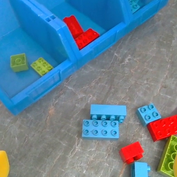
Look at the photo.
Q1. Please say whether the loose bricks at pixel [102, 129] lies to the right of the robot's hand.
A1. Yes.

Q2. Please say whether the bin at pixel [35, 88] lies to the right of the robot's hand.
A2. No.

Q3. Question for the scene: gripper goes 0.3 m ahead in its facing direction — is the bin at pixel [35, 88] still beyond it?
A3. No.

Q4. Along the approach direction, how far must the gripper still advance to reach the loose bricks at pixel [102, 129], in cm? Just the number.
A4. 18.7

